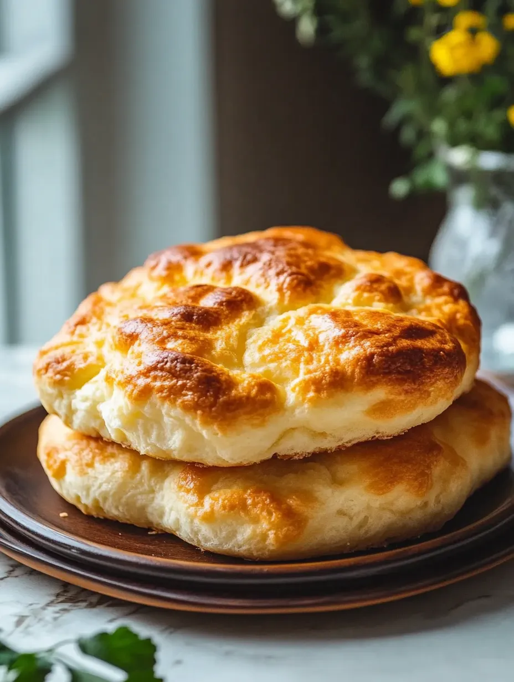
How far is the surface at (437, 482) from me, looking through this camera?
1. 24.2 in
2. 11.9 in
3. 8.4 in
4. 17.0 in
4
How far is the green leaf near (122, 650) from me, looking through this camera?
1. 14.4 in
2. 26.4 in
1
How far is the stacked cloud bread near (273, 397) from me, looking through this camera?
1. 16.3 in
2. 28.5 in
1
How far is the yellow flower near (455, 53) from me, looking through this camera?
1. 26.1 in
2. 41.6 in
1
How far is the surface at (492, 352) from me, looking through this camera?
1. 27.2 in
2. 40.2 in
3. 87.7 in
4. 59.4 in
1
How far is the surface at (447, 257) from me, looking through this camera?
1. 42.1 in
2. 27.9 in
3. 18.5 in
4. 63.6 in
2
